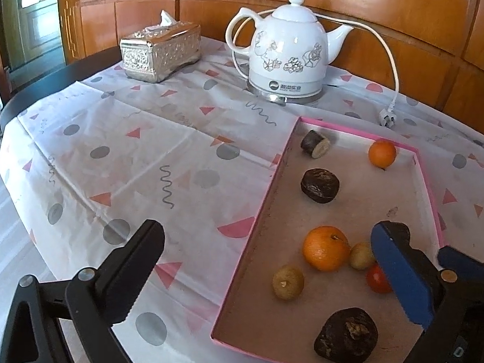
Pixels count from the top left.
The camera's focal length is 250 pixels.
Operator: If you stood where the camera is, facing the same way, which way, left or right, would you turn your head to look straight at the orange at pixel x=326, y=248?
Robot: Right.
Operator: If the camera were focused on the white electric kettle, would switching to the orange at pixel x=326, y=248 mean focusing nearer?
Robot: Yes.
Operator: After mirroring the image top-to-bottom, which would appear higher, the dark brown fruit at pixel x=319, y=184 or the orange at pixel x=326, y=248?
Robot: The orange.
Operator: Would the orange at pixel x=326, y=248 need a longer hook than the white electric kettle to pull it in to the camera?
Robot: No.
